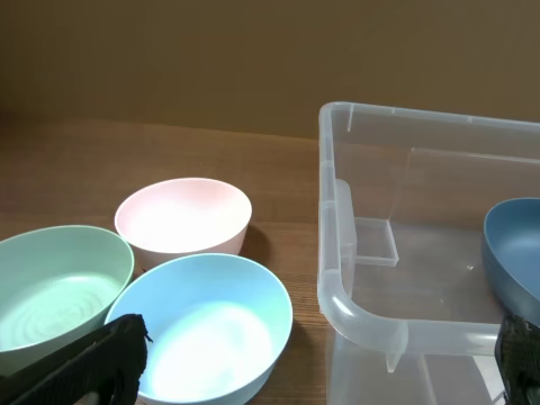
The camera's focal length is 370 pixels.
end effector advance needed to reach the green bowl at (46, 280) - 6.6in
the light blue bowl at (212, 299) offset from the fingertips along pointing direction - 6.4in
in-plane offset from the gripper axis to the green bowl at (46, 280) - left by 9.0in, down by 4.6in
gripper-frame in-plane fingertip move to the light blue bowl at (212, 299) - left by 3.6in, down by 5.1in
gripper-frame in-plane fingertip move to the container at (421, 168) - right by 4.1in, down by 2.6in
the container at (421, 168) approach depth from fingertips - 11.8in
